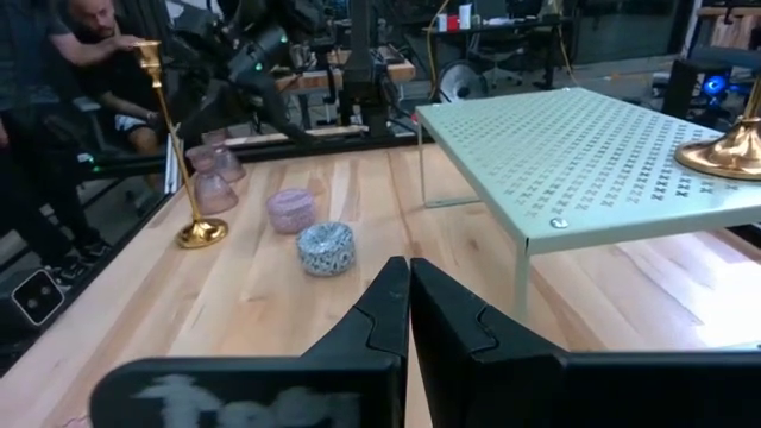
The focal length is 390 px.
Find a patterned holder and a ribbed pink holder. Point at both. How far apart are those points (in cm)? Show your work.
Patterned holder: pixel (326, 238), depth ~ 40.3 cm
Ribbed pink holder: pixel (291, 209), depth ~ 47.9 cm
Difference across the image ~ 6.1 cm
Depth difference = 47.9 - 40.3 = 7.6 cm
Total distance = sqrt(difference across the image**2 + depth difference**2) = sqrt(6.1**2 + 7.6**2) = 9.7 cm
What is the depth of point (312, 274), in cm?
41.7
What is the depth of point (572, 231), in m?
0.206
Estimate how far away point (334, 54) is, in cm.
164.5
